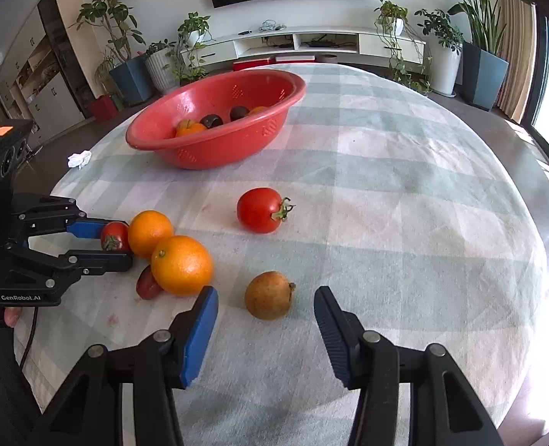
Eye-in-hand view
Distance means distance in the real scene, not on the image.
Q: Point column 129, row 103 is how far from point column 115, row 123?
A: A string stretched from point column 115, row 123 to point column 129, row 103 would measure 32.8cm.
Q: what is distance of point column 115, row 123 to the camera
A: Seen from the camera, point column 115, row 123 lies at a depth of 187.4cm.
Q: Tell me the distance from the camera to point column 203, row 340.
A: The camera is separated from point column 203, row 340 by 8.4cm.
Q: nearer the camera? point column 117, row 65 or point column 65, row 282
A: Comparing point column 117, row 65 and point column 65, row 282, the smaller distance from the camera belongs to point column 65, row 282.
